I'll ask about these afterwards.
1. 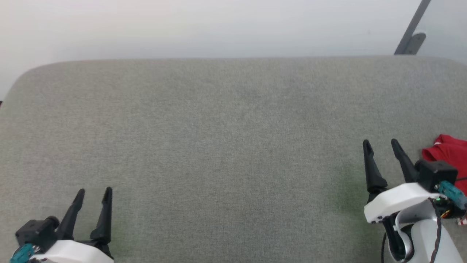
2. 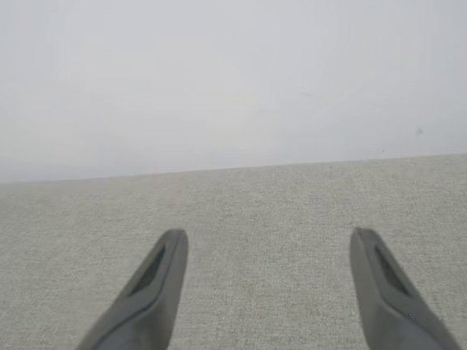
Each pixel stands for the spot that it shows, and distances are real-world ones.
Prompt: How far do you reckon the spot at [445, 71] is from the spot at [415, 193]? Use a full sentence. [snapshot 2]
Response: A straight line from the spot at [445, 71] to the spot at [415, 193] would be 27.0 centimetres long.

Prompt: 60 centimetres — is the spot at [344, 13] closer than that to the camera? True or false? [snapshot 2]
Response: true

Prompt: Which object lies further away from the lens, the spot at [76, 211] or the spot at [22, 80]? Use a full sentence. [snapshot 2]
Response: Between the spot at [22, 80] and the spot at [76, 211], the one that lies farther from the camera is the spot at [22, 80].

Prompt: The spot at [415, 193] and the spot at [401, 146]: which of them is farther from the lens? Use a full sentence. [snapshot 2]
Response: Looking at the spot at [415, 193] and the spot at [401, 146], the one further back is the spot at [401, 146].

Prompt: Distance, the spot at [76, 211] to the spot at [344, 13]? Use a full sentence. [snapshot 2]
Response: The estimated distance from the spot at [344, 13] to the spot at [76, 211] is 38.6 centimetres.

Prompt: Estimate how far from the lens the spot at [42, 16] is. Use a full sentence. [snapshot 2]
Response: The scene depth at the spot at [42, 16] is 52.2 centimetres.

